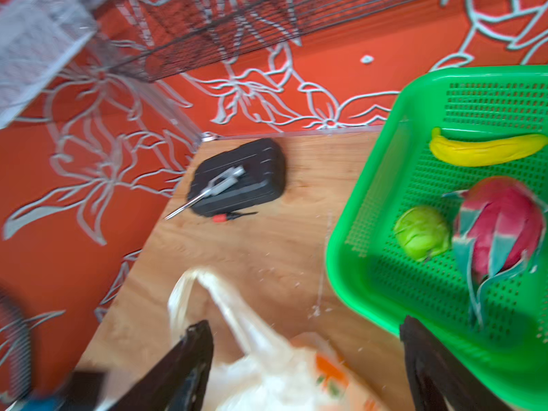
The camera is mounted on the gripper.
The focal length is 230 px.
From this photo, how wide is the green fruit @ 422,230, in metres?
about 0.068 m
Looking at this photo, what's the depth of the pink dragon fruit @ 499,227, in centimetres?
about 25.7 cm
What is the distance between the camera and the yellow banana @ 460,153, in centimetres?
about 36.5 cm
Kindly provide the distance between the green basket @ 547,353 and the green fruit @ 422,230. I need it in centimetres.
about 15.3 cm
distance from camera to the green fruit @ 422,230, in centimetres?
about 30.8 cm
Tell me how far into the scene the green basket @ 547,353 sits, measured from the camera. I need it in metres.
about 0.222 m
